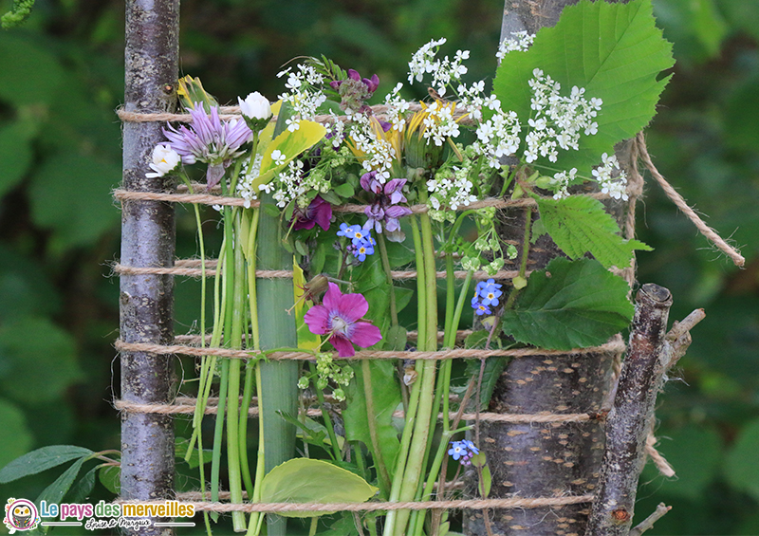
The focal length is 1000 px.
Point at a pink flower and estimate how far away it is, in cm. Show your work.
Pixel: (342, 322)
Edge pixels: (322, 304), (372, 344)
Span in pixels = sqrt((372 - 322)^2 + (344 - 304)^2) = 64 px
Real span: about 2.4 cm
Distance = focal length * real span / span in pixels = 1000 * 2.4 / 64 = 37.5 cm
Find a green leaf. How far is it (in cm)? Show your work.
Pixel: (569, 306)
Edge pixels: (503, 321), (626, 293)
Span in pixels = sqrt((626 - 503)^2 + (321 - 293)^2) = 126 px
Real span: about 4.9 cm
Distance = focal length * real span / span in pixels = 1000 * 4.9 / 126 = 38.9 cm
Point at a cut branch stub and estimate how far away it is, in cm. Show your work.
Pixel: (632, 414)
Edge pixels: (607, 533), (658, 286)
Span in pixels = sqrt((658 - 607)^2 + (533 - 286)^2) = 252 px
Real span: about 9.8 cm
Distance = focal length * real span / span in pixels = 1000 * 9.8 / 252 = 38.9 cm
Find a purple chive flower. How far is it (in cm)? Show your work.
Pixel: (209, 141)
Edge pixels: (163, 134), (249, 140)
Span in pixels = sqrt((249 - 163)^2 + (140 - 134)^2) = 86 px
Real span: about 3.2 cm
Distance = focal length * real span / span in pixels = 1000 * 3.2 / 86 = 37.2 cm
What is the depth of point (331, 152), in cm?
37.8
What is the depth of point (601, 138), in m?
0.38
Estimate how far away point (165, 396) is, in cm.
40.7
